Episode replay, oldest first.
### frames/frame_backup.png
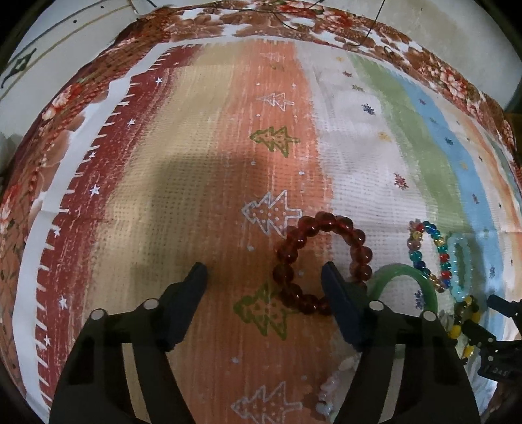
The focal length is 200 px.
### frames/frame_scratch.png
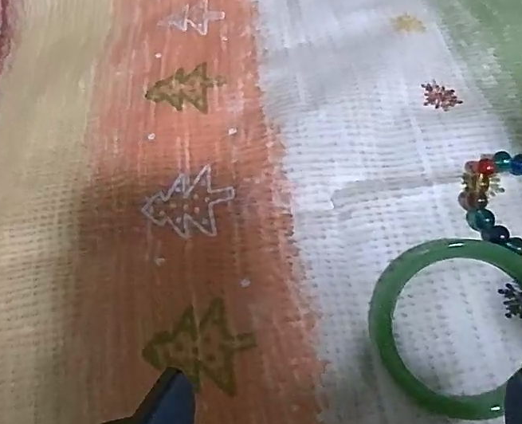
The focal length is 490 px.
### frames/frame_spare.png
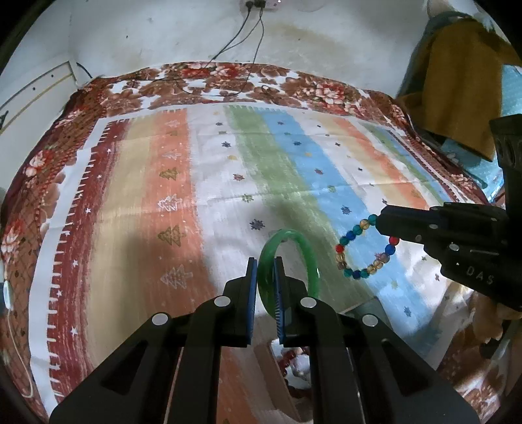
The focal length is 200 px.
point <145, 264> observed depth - 23.2cm
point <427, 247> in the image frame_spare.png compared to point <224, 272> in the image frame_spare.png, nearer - Point <427, 247> in the image frame_spare.png
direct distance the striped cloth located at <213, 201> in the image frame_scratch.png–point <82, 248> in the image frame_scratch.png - 6.3cm
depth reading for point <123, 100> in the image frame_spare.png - 51.0cm
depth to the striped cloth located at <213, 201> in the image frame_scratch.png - 21.7cm
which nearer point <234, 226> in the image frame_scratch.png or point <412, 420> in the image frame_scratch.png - Point <412, 420> in the image frame_scratch.png
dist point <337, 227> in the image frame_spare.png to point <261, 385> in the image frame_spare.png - 28.5cm
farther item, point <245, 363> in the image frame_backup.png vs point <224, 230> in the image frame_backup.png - Point <224, 230> in the image frame_backup.png
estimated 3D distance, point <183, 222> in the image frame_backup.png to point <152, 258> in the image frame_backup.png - 3.4cm
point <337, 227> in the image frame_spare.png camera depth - 34.9cm
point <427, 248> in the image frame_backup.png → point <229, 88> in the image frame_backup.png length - 27.6cm
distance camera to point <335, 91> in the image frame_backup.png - 22.4cm
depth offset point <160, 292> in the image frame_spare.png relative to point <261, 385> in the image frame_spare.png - 4.8cm
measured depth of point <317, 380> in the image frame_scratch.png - 16.9cm
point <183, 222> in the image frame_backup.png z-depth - 13.4cm
